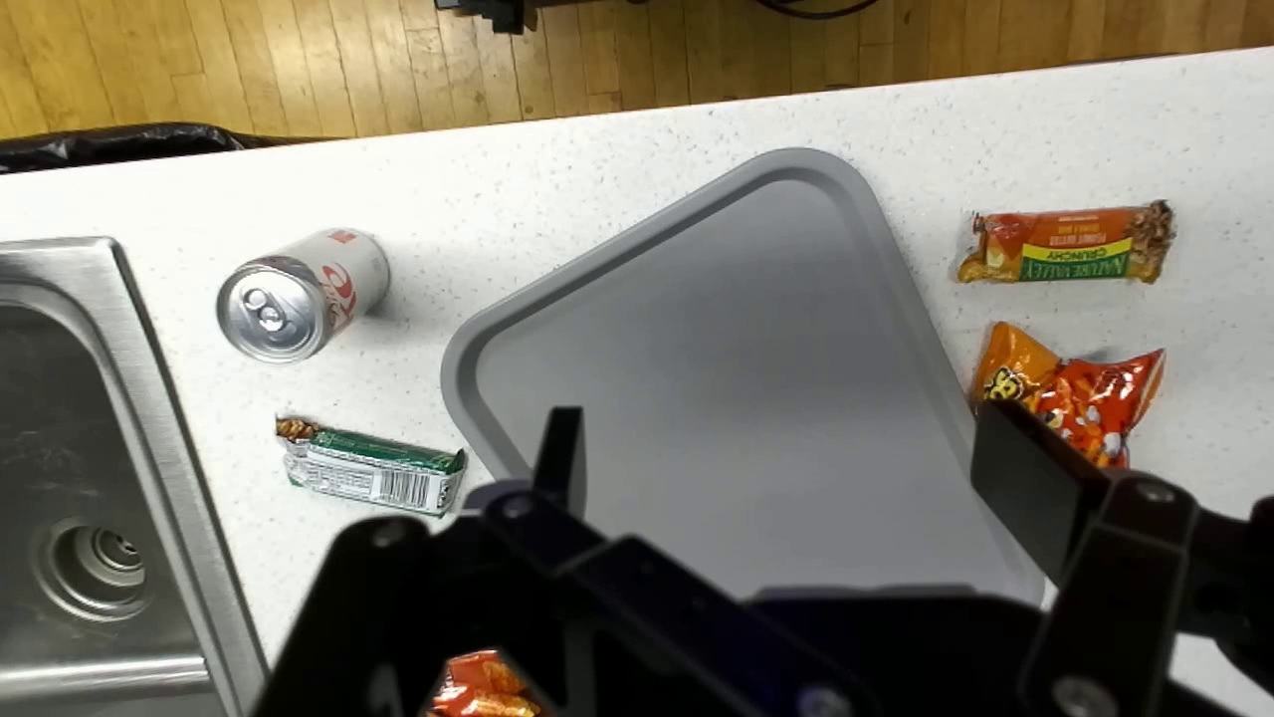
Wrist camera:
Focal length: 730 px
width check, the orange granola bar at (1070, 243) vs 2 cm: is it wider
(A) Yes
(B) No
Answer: (A) Yes
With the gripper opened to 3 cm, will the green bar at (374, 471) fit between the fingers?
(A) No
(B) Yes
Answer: (A) No
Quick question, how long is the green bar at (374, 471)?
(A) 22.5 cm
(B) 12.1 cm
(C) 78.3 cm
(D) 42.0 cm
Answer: (B) 12.1 cm
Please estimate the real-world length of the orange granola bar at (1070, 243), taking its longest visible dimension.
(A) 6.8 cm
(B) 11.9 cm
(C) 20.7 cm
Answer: (B) 11.9 cm
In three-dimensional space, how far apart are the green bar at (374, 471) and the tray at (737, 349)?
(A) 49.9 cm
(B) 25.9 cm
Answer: (B) 25.9 cm
